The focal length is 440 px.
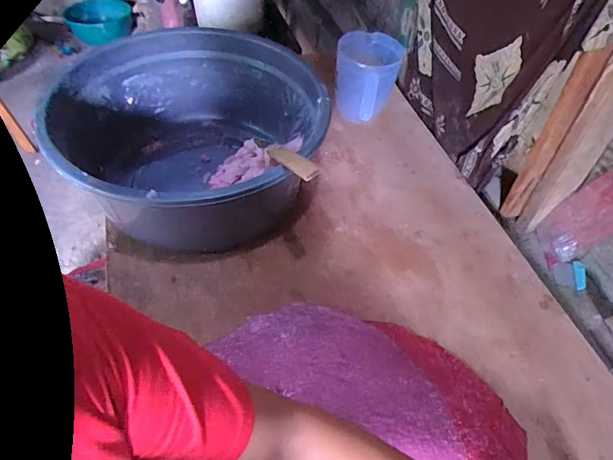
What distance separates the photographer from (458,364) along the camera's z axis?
58.4 centimetres

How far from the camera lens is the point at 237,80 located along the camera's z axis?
0.816 metres

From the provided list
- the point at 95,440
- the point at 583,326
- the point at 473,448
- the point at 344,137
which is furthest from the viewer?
the point at 344,137

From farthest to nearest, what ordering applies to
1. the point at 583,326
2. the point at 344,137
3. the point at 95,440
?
1. the point at 344,137
2. the point at 583,326
3. the point at 95,440

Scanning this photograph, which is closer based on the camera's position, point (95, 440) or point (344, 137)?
point (95, 440)

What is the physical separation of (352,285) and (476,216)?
0.266 meters

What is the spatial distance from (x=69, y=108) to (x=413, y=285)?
60.5 cm

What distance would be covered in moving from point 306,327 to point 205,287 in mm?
164

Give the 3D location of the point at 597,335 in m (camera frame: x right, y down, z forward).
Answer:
(0.478, 0.172, 0.718)

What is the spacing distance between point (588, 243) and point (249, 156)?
619 mm

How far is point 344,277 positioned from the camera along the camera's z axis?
0.675 metres

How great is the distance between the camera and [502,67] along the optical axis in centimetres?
71.3

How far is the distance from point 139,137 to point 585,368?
31.09 inches

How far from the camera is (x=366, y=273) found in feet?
2.230

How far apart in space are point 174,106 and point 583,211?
2.530ft

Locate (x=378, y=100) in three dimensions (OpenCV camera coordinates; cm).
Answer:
(13.8, -24.8, 84.0)

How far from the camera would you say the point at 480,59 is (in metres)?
0.753

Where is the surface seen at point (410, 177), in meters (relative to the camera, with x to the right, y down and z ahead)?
(0.200, -0.101, 0.838)

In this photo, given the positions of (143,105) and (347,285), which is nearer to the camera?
(347,285)

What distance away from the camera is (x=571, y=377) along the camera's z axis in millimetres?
585

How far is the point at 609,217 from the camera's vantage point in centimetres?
74.3

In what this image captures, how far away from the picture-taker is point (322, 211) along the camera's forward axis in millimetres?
738

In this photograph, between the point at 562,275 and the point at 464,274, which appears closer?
the point at 464,274
